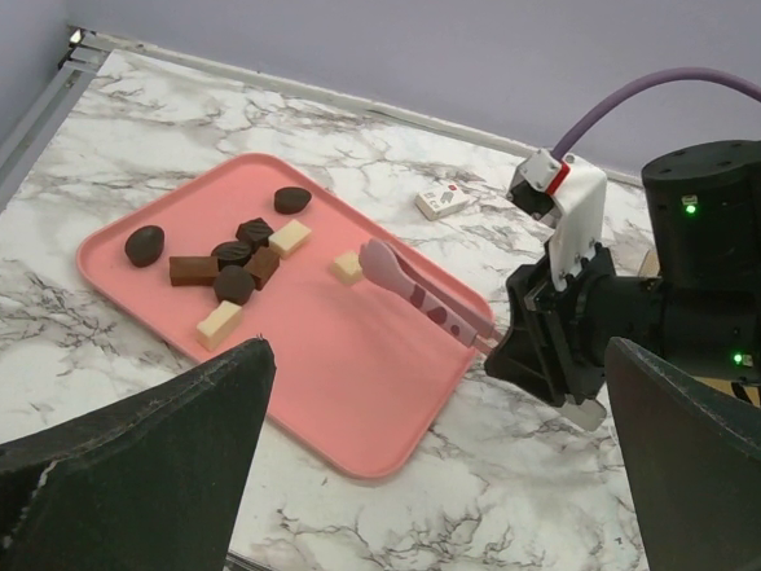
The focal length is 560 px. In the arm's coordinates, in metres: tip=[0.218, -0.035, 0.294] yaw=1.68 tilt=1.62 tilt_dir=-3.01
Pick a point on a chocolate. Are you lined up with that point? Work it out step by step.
Chocolate: at (145, 244)
Going straight down, the gripper lands: below the image
Offset right in the image ≈ -0.169 m
Offset up in the image ≈ 0.239 m
Image right, in the arm's axes = (cos(yaw), sin(yaw)) = (cos(1.68), sin(1.68)) = (-0.109, 0.994)
Image up, in the arm's axes = (-sin(yaw), cos(yaw)) = (-0.994, -0.109)
Move = offset right × image right + offset up × image up = -0.169 × (-0.109, 0.994) + 0.239 × (-0.994, -0.109) = (-0.219, -0.194) m
Goal = tip + move = (0.218, -0.035) + (-0.219, -0.194) = (-0.001, -0.229) m
Length of the move = √((-0.219)² + (-0.194)²) = 0.293 m
Lined up (within 0.02 m)? 0.293 ≥ 0.02, so no
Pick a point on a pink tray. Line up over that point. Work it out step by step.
Pink tray: at (373, 364)
Going straight down, the gripper lands: below the image
Offset right in the image ≈ 0.029 m
Offset up in the image ≈ 0.182 m
Image right, in the arm's axes = (cos(yaw), sin(yaw)) = (cos(1.68), sin(1.68)) = (-0.109, 0.994)
Image up, in the arm's axes = (-sin(yaw), cos(yaw)) = (-0.994, -0.109)
Move = offset right × image right + offset up × image up = 0.029 × (-0.109, 0.994) + 0.182 × (-0.994, -0.109) = (-0.184, 0.009) m
Goal = tip + move = (0.218, -0.035) + (-0.184, 0.009) = (0.034, -0.026) m
Length of the move = √((-0.184)² + 0.009²) = 0.184 m
Lined up already (within 0.02 m)? 0.184 ≥ 0.02, so no
